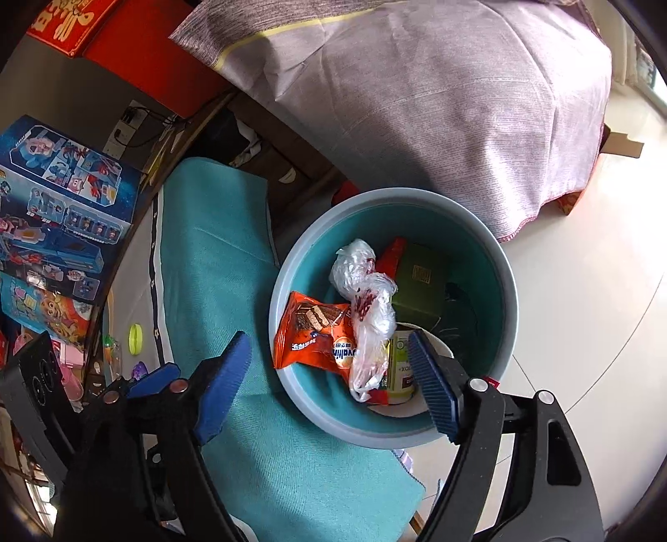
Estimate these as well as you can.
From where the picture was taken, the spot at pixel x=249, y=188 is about 505 millimeters away.
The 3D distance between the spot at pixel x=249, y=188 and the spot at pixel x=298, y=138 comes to 168 millimeters.
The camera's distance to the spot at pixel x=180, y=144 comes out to 430 millimeters.
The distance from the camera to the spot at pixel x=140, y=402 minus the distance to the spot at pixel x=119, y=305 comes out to -407 millimeters.
